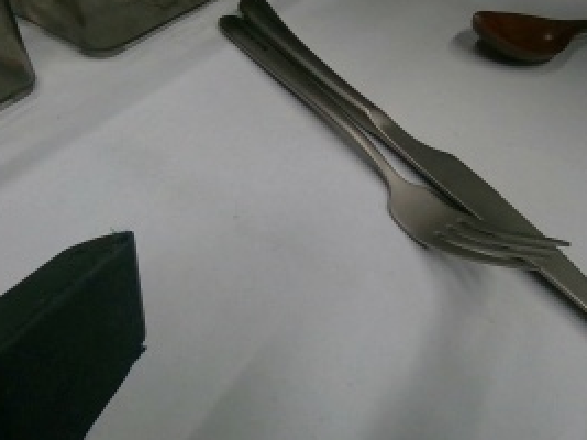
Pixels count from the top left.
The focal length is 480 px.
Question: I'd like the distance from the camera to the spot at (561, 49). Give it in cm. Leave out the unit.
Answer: 24.3

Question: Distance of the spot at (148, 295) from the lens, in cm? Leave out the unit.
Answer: 14.4

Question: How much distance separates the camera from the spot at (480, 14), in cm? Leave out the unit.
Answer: 24.4

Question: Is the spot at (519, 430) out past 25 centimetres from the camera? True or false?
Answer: false

